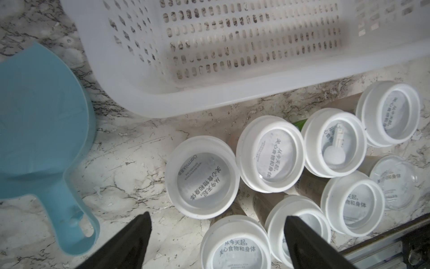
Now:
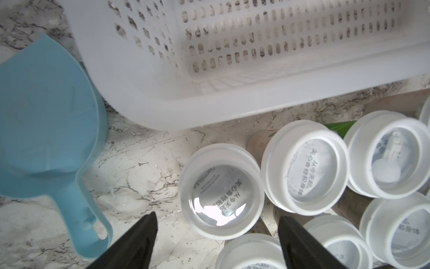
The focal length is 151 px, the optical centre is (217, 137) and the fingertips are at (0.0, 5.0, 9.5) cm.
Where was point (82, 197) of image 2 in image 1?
[70, 194]
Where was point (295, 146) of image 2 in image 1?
[261, 134]
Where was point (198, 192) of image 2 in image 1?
[183, 178]
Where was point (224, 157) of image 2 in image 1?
[204, 146]
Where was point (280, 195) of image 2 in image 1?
[252, 176]
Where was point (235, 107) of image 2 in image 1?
[211, 99]
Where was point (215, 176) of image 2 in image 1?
[198, 163]
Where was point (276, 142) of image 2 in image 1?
[247, 133]
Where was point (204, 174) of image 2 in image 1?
[187, 162]
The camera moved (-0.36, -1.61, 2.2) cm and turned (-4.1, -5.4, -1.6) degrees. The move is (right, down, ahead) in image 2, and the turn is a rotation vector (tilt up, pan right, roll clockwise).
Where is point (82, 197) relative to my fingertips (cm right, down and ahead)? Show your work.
Same point in image 1: (70, 194)
Lens distortion: small
With the camera's turn undone = (70, 194) rotated by (4.1, 5.4, 1.6) degrees = (97, 174)
Shift in y = 174 - 197 = -23 px
Pixels from centre = 174 - 137 = 37 px
Depth = (focal length · move down - pixels from centre · move ahead) / shift = (151 · (-1.61) - 37 · 2.2) / (-23) = (-243.11 - 81.4) / (-23) = -324.51 / (-23) = 14.1 cm
Right of the camera ≈ -12.6 cm
Down from the camera ≈ 5.3 cm
From the fingertips = (right, down, depth) - fingertips = (-12.6, 5.3, 14.1) - (0.0, 5.0, 9.5) = (-12.6, 0.3, 4.6) cm
Is that point where the fingertips would close? no
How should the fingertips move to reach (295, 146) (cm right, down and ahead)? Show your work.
Same point in image 1: (261, 134)
Lens distortion: small
With the camera's turn undone = (261, 134) rotated by (4.1, 5.4, 1.6) degrees = (277, 124)
Shift in y = 124 - 146 = -22 px
Pixels from centre = 124 - 137 = -13 px
Depth = (focal length · move down - pixels from centre · move ahead) / shift = (151 · (-1.61) - (-13) · 2.2) / (-22) = (-243.11 - (-28.6)) / (-22) = -214.51 / (-22) = 9.8 cm
Right of the camera = (x - centre x) · depth / focal length = (295 - 217) · 9.8 / 151 = 5.1 cm
Down from the camera = (y - centre y) · depth / focal length = (146 - 137) · 9.8 / 151 = 0.6 cm
From the fingertips = (right, down, depth) - fingertips = (5.1, 0.6, 9.8) - (0.0, 5.0, 9.5) = (5.1, -4.4, 0.3) cm
Is that point where the fingertips would close? no
